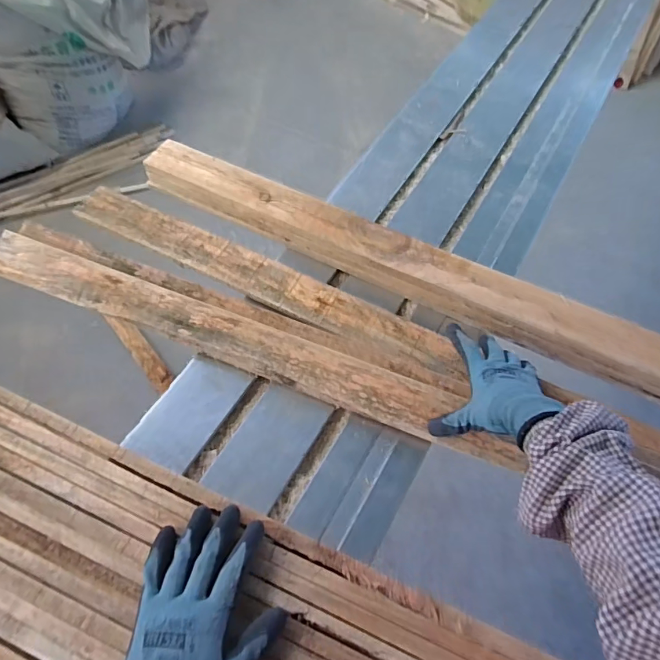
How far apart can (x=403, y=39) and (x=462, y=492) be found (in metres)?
2.005

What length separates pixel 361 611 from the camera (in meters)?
0.404

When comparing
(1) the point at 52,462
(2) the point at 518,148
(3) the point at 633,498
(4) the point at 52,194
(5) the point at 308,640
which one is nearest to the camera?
(3) the point at 633,498

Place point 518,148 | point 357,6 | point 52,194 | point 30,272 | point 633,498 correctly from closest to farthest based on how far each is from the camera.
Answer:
point 633,498, point 30,272, point 518,148, point 52,194, point 357,6

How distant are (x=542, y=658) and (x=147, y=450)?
446mm

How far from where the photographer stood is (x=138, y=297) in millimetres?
604

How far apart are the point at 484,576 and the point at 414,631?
88.5cm

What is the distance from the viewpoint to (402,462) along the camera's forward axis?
530mm

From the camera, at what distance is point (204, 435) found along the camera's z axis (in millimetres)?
547

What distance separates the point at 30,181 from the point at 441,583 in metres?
1.910

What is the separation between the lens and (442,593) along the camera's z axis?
44.32 inches

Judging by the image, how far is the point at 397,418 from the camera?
0.525 m

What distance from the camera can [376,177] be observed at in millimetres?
734

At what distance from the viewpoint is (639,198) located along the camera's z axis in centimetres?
162.1

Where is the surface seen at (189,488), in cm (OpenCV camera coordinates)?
(-13.8, 15.7, 46.1)

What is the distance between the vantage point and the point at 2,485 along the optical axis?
46.7 cm

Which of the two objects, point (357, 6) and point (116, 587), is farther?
point (357, 6)

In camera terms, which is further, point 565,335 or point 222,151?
point 222,151

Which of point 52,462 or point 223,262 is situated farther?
point 223,262

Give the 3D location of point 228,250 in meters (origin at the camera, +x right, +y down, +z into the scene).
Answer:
(-0.143, -0.114, 0.653)

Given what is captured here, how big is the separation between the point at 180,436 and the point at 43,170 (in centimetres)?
165.1

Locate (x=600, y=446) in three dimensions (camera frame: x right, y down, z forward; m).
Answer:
(0.223, 0.096, 0.360)

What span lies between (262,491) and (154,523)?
0.115 metres
